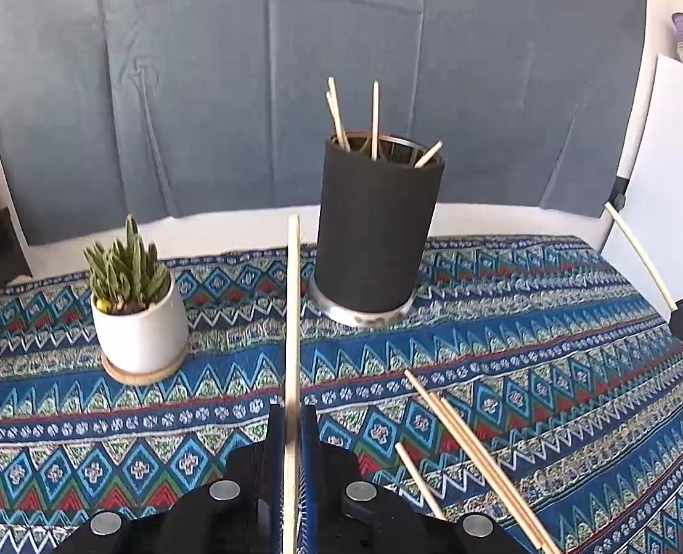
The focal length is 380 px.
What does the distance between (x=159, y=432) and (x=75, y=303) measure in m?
0.202

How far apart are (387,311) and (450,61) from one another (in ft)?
1.262

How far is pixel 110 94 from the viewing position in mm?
368

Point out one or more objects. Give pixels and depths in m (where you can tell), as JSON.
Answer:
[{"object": "white pot", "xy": [136, 321], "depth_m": 0.242}, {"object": "patterned tablecloth", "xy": [566, 353], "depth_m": 0.381}, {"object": "grey sheet", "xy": [290, 57], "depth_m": 0.418}, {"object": "pale wooden chopstick", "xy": [291, 316]}, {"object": "black cylindrical holder", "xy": [373, 229], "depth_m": 0.319}]

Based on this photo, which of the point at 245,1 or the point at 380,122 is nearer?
the point at 245,1

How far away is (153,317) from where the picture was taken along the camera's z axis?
25.0 cm

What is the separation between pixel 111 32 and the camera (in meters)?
0.321

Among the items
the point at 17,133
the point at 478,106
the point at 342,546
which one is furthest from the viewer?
the point at 478,106

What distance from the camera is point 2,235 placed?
371 mm

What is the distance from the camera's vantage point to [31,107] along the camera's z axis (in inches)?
12.92

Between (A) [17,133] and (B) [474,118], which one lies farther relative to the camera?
(B) [474,118]

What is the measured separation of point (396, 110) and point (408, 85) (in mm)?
42

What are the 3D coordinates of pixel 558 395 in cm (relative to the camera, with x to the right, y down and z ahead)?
(22.5, 11.1, 32.8)

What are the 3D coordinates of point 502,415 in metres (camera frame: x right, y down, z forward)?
(0.147, 0.118, 0.301)

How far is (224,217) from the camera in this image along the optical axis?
1.713ft

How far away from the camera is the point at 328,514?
2.52 inches

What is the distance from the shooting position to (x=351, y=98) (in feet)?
1.561

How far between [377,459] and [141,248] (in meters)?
0.233
